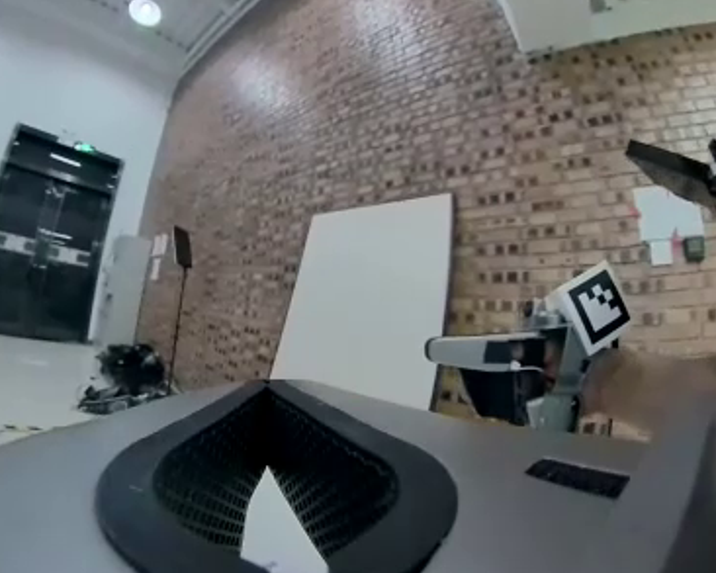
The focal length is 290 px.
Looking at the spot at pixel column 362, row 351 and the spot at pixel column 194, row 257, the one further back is the spot at pixel column 194, row 257.
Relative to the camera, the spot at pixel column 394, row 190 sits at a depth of 6 feet.
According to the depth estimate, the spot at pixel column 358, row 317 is 5 feet from the camera.
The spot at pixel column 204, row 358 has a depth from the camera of 8 feet.
